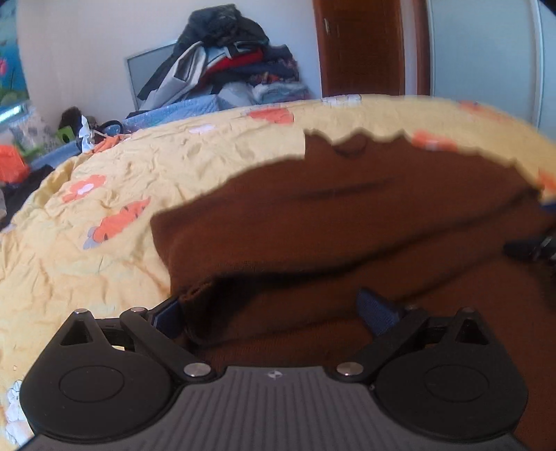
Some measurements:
**Question:** please estimate depth for the dark brown knitted garment seen at <348, 226>
[mm] Leave out the unit.
**Answer:** 183

**Question:** Need depth of the brown wooden door seen at <358, 45> from the camera. [mm] Leave out the unit.
**Answer:** 1828

**Question:** Distance of point <393, 271> from camera < 200mm?
**Answer:** yes

**Question:** Give the depth of point <128, 200> relative to the camera. [mm] Leave out the unit.
**Answer:** 283

**Question:** what's the real distance the brown wooden door seen at <358, 45> to the dark brown knitted garment seen at <348, 226>
[mm] Leave out the unit.
**Answer:** 2476

**Question:** How far into the scene is point <211, 72>, counting from the camera in mm? Leave out the unit.
**Answer:** 1513

